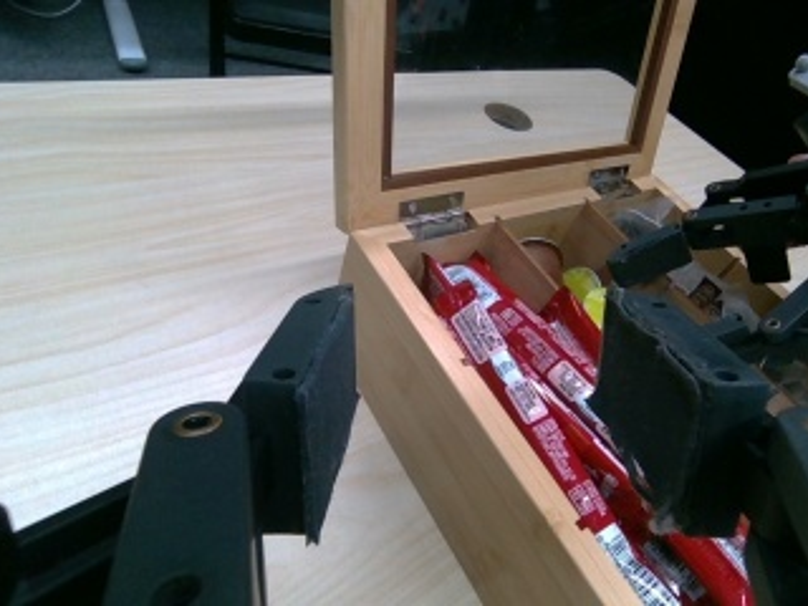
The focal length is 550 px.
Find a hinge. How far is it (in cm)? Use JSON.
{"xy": [433, 215], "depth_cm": 26.9}
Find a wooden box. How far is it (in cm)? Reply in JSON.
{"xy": [427, 157], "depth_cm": 26.4}
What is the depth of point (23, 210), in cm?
29.5
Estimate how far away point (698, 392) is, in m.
0.073
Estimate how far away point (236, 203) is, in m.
0.345
